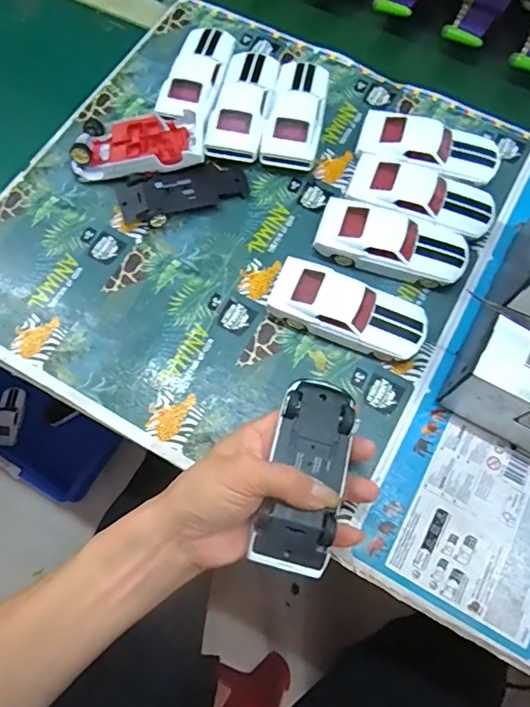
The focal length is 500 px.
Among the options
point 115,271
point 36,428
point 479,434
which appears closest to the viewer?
point 479,434

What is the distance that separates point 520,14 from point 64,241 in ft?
1.78

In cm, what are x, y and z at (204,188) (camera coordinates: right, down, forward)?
(-5.7, -15.6, 47.0)

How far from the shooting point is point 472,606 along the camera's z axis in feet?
1.17

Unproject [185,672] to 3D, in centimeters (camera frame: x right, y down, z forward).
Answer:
(-8.9, 35.7, 55.4)

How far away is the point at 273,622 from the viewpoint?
107.1 cm

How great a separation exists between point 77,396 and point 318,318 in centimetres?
20.9

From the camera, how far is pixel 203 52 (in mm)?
508

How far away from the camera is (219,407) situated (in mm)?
407

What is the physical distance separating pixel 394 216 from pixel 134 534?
326 millimetres

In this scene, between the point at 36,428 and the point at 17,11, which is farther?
the point at 36,428

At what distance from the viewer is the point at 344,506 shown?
1.249 feet

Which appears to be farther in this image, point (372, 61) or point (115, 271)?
point (372, 61)

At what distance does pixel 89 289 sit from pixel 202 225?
11.9 centimetres

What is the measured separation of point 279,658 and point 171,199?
943mm

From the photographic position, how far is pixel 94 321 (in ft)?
1.43

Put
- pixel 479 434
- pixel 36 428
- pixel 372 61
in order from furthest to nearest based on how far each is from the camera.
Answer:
pixel 36 428 → pixel 372 61 → pixel 479 434

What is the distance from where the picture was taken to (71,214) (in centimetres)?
47.4

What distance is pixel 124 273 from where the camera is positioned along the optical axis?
0.45 metres

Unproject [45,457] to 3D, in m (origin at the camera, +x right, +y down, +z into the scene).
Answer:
(-0.487, 0.231, 1.101)

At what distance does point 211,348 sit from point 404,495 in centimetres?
19.6

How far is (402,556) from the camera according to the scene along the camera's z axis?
366 millimetres
